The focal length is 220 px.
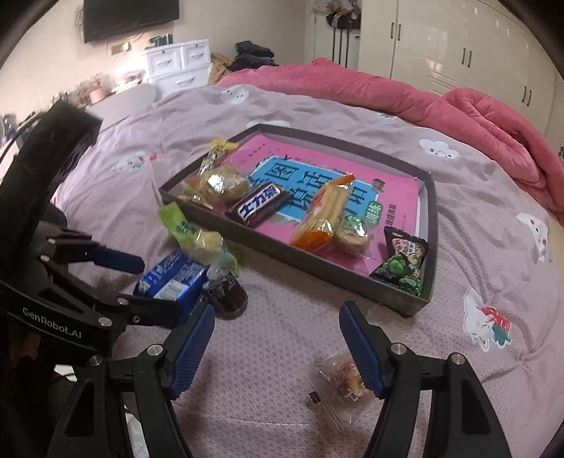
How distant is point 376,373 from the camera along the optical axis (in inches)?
2.44

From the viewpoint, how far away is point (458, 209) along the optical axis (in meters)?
0.236

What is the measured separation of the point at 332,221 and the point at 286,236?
0.178 ft

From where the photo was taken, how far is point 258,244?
19.6 centimetres

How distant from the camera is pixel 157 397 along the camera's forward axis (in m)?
0.045

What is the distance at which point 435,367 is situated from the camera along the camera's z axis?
0.059 m

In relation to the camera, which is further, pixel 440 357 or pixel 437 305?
pixel 437 305

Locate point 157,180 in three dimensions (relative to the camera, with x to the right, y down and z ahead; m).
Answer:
(-0.185, -0.076, 0.287)

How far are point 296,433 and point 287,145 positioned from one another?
380mm

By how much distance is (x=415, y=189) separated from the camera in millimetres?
273

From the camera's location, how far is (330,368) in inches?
5.18

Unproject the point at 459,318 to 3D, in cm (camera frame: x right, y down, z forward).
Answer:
(17.4, 8.2, 15.0)

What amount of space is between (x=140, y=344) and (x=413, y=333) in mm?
230

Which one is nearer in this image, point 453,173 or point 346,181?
point 346,181

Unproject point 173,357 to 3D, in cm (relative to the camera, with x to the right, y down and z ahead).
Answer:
(-4.1, 4.8, 6.6)

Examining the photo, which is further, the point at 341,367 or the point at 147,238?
the point at 147,238

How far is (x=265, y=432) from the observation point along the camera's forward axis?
9.9 cm

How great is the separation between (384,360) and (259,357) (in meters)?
0.104

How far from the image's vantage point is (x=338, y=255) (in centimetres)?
20.1

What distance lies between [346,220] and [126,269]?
0.216 metres

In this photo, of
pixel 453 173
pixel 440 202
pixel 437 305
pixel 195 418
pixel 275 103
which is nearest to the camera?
pixel 195 418

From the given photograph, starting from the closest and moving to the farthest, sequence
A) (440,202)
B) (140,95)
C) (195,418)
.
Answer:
(195,418), (440,202), (140,95)

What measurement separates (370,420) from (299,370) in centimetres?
6.7
